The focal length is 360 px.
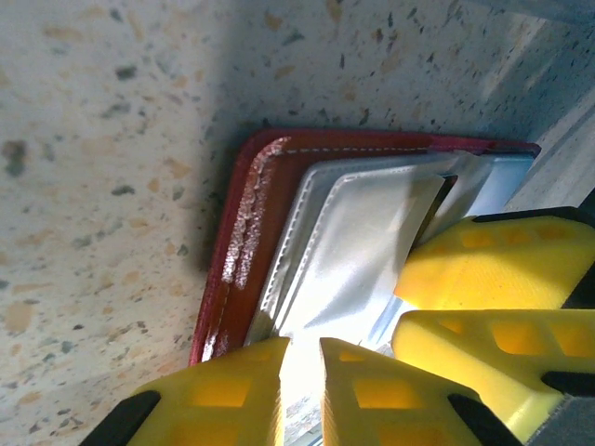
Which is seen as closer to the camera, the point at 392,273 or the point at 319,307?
the point at 319,307

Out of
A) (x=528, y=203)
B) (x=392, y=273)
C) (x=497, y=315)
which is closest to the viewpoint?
(x=497, y=315)

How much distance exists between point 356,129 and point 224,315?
0.047 metres

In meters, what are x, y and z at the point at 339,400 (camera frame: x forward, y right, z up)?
(0.061, 0.007, -0.030)

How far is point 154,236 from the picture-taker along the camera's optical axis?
0.189ft

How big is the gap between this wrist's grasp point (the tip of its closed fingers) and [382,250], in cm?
3.7

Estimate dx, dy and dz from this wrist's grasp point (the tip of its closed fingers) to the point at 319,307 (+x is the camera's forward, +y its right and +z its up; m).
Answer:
(0.004, 0.005, 0.011)

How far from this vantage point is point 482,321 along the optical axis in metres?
0.092

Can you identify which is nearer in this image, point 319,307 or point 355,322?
point 319,307

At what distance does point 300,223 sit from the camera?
71mm

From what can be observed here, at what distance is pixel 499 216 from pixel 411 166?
0.066 meters

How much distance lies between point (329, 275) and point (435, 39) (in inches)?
2.26

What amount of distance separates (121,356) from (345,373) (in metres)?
0.043

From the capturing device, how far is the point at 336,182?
7.0cm

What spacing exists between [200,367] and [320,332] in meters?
0.046

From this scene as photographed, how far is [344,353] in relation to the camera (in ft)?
0.257

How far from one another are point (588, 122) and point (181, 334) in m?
0.266

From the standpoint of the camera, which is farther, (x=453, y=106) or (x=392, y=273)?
(x=392, y=273)

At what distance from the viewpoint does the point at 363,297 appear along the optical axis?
4.55 inches

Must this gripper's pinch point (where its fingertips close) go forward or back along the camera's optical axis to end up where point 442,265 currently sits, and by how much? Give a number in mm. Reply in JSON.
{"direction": "forward", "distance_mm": 27}

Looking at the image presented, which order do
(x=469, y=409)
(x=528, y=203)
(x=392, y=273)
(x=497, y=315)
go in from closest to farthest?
(x=469, y=409) < (x=497, y=315) < (x=392, y=273) < (x=528, y=203)

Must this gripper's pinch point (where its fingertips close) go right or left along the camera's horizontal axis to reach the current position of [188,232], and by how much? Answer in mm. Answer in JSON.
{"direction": "left", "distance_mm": 20}

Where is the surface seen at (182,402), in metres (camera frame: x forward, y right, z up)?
(0.061, -0.019, -0.031)

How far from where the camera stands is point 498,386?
80 mm

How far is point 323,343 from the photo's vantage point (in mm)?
84

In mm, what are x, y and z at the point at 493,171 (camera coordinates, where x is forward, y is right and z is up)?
(131, 71, 19)

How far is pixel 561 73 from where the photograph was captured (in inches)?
5.39
